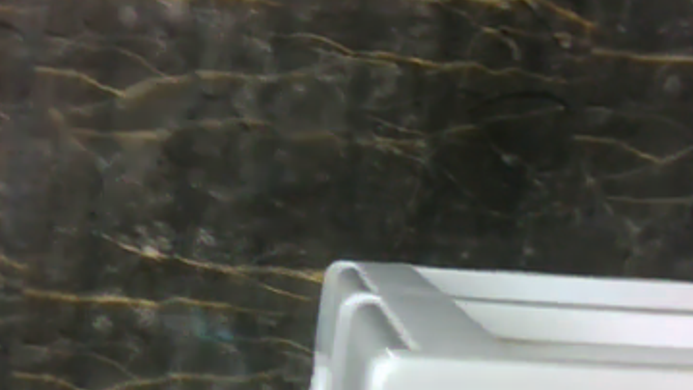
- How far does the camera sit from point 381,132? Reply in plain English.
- Somewhere near 42.1 cm.
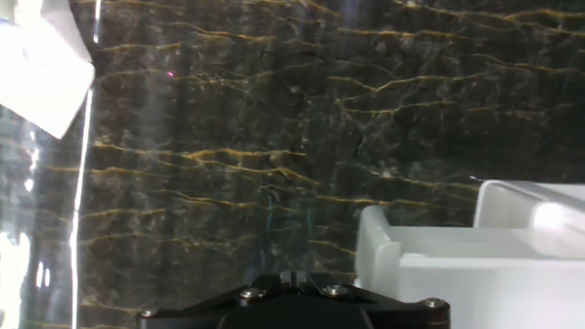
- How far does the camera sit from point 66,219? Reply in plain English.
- Somewhere near 41.1 cm.
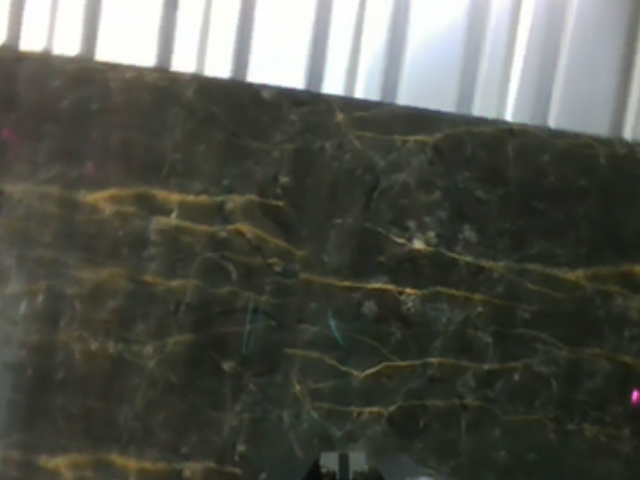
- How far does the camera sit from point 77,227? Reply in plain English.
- Somewhere near 44.1 cm.
